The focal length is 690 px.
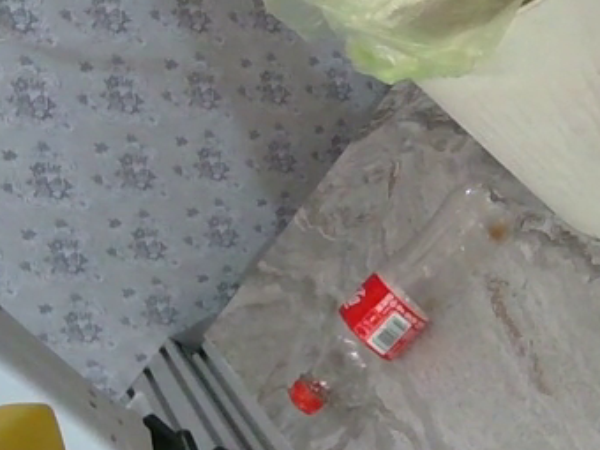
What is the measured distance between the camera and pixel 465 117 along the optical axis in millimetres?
422

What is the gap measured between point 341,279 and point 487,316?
0.190 m

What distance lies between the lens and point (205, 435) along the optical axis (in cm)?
72.4

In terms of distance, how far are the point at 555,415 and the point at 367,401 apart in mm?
174

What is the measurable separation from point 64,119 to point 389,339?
0.416 meters

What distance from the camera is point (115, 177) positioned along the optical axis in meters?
0.784

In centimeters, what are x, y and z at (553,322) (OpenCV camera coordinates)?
(18.7, 7.2, 49.6)

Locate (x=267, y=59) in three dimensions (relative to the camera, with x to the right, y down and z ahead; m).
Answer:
(-0.037, -0.196, 0.814)

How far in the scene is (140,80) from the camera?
0.760m

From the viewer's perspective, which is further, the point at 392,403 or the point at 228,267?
the point at 228,267

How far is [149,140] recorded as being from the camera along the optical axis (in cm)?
78.7

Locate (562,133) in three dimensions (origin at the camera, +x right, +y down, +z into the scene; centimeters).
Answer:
(15.4, -5.3, 38.6)

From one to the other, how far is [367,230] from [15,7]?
1.332 ft

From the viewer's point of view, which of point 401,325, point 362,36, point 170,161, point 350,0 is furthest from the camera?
point 170,161

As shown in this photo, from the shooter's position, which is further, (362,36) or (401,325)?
(401,325)

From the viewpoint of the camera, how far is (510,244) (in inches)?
22.20

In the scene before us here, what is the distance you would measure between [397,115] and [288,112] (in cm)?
14.1

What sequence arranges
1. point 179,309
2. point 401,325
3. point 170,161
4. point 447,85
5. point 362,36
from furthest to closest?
1. point 179,309
2. point 170,161
3. point 401,325
4. point 447,85
5. point 362,36

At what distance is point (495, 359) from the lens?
0.518 m

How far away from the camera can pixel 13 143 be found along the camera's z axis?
0.729 meters

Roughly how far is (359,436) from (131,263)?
36.8 cm

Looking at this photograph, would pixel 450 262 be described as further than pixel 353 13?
Yes

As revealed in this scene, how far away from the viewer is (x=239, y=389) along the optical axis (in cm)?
72.7
